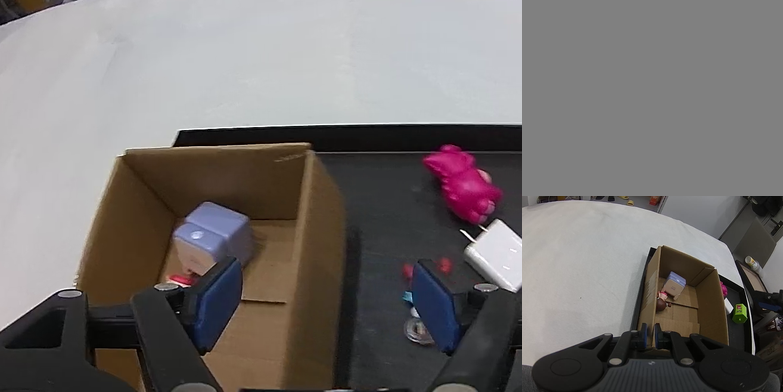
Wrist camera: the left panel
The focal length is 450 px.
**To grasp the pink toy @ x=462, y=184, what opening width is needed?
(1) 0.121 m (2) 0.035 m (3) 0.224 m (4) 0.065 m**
(2) 0.035 m

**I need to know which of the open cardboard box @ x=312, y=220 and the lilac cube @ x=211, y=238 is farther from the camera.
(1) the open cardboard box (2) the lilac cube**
(2) the lilac cube

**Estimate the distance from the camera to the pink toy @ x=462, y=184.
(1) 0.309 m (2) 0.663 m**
(1) 0.309 m

